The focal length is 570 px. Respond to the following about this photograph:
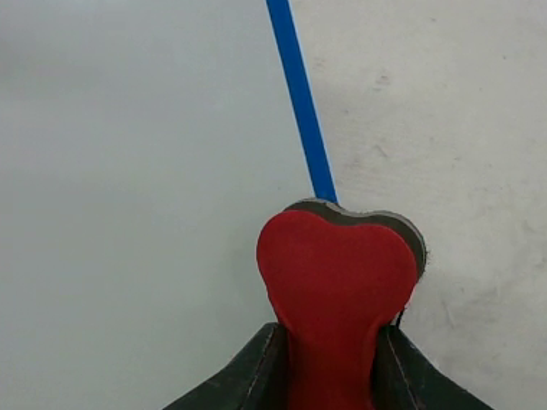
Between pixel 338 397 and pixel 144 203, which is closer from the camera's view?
pixel 338 397

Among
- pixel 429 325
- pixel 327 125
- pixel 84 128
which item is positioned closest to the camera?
pixel 84 128

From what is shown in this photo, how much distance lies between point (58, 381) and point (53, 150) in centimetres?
6.5

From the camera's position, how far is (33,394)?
6.42 inches

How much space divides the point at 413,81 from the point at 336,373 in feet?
0.670

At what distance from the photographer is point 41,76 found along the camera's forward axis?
159mm

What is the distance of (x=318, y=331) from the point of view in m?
0.135

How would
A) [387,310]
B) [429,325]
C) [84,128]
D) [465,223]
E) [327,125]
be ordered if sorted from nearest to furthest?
[387,310] < [84,128] < [429,325] < [465,223] < [327,125]

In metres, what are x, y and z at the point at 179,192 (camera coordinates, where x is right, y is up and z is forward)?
(-0.026, 0.003, 0.164)

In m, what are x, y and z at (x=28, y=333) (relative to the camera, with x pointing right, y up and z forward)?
(-0.068, -0.036, 0.163)

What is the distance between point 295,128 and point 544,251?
5.73 inches

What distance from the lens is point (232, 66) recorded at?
0.160 m

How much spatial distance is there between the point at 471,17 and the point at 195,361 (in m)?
0.253

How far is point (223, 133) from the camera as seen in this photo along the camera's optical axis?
16.2cm

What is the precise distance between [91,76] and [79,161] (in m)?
0.023

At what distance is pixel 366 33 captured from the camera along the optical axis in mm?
319

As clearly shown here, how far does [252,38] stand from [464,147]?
15.3 centimetres

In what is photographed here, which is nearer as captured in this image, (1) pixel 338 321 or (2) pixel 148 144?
(1) pixel 338 321

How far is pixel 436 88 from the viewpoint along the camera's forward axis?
295 mm

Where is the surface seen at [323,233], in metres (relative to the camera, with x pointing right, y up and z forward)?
(0.012, -0.007, 0.133)

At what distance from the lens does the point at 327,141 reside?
0.285 m

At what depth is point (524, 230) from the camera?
0.812 ft

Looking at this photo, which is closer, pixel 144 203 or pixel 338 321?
pixel 338 321
